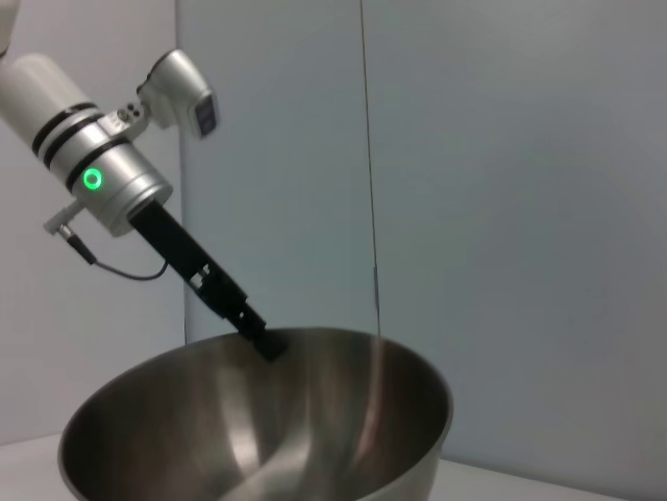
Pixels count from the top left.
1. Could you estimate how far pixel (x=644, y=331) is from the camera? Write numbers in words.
fifty-two centimetres
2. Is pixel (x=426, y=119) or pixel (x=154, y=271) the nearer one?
pixel (x=426, y=119)
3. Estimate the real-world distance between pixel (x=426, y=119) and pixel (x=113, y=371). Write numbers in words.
fifty-six centimetres
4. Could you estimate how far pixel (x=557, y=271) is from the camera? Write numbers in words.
fifty-seven centimetres
